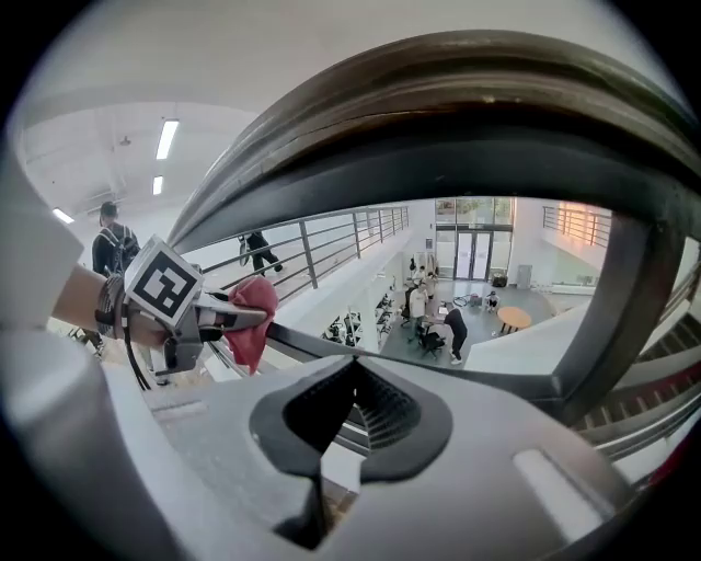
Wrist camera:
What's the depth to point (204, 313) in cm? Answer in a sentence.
Looking through the camera, point (204, 313) is about 17 cm away.
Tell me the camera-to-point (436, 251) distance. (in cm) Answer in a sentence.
The distance between the lens and point (436, 251) is 721 cm.
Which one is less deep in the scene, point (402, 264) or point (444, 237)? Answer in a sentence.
Of point (402, 264) and point (444, 237), the lower depth value goes to point (444, 237).
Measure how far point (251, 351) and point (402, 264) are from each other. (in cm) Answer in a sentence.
The distance of point (251, 351) from point (402, 264) is about 807 cm.
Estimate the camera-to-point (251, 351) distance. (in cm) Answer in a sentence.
Measured from the camera, point (251, 351) is 23 cm away.
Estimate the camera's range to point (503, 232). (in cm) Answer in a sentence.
Point (503, 232) is at a depth of 561 cm.
